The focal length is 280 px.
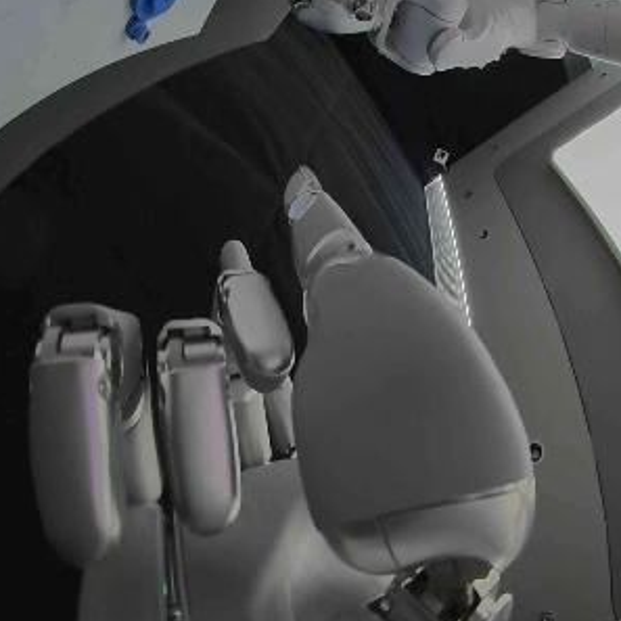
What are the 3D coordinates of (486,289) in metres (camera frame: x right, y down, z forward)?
(1.137, -0.099, 1.612)

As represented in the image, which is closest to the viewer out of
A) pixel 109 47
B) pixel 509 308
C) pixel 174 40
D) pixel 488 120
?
pixel 109 47

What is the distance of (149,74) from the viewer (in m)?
0.301

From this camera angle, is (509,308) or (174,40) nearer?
(174,40)

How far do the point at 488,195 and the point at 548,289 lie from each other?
103.6 centimetres

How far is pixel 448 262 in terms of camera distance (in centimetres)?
201.7

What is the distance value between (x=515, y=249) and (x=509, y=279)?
0.215m

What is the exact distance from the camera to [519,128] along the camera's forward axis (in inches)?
84.84

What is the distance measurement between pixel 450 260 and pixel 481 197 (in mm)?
612

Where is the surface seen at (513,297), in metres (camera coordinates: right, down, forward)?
(1.218, -0.048, 1.433)

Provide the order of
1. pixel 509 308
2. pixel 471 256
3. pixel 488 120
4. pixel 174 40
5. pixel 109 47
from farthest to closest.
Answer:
pixel 488 120, pixel 471 256, pixel 509 308, pixel 174 40, pixel 109 47

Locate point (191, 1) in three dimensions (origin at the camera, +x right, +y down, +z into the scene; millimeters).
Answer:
(-146, -295, 240)

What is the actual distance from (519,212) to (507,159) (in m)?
0.697

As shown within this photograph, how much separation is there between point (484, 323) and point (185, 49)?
1746 millimetres

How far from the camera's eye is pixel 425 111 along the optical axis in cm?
240.1

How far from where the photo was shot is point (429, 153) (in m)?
2.639

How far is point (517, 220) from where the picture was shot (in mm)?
1687

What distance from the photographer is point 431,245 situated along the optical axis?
2333 mm

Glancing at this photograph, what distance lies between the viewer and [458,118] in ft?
7.827

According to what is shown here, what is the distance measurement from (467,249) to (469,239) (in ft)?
0.337

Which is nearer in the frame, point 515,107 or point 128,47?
point 128,47

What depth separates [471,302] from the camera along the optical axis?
166.0 centimetres

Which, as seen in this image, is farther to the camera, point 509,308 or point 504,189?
point 504,189
